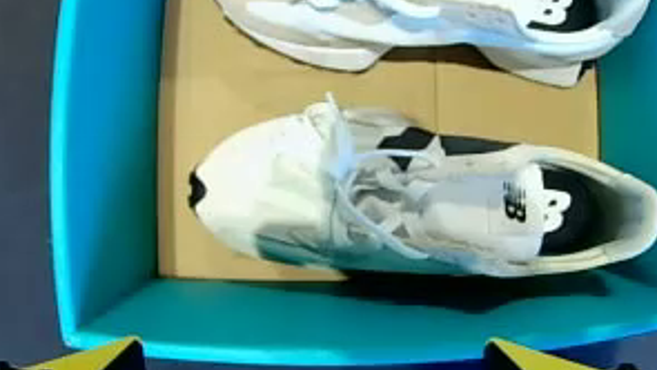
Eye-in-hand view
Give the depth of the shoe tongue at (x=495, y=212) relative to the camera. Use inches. 9
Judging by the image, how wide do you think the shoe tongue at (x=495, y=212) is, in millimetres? 41
